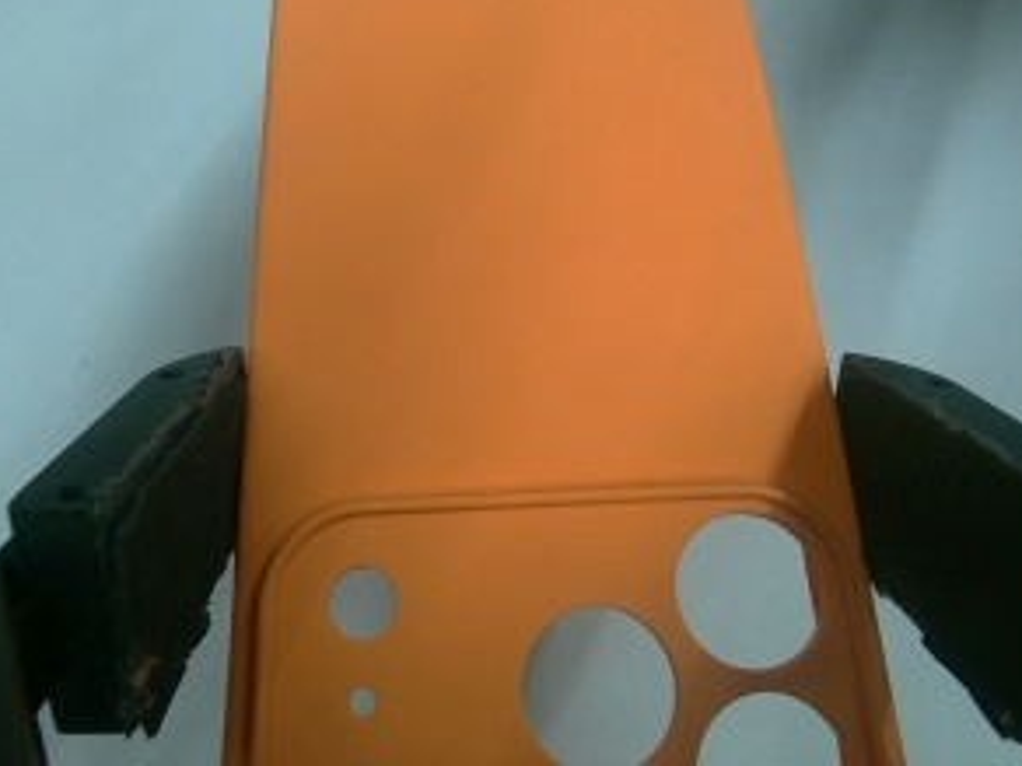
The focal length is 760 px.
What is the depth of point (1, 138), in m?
0.20
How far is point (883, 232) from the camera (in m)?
0.20
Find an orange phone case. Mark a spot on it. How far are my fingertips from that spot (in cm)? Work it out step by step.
Where the fingertips would meet: pixel (537, 397), depth ≈ 11.4 cm
Orange phone case: pixel (540, 393), depth ≈ 8.6 cm
Ahead = object depth - fingertip depth = 8.6 - 11.4 = -2.8 cm
Right of the fingertips ≈ -0.2 cm
Down from the fingertips ≈ -0.2 cm
Total distance = √(ahead² + right² + down²) = √((-2.8)² + (-0.2)² + (-0.2)²) = 2.8 cm
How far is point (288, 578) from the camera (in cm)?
7.7
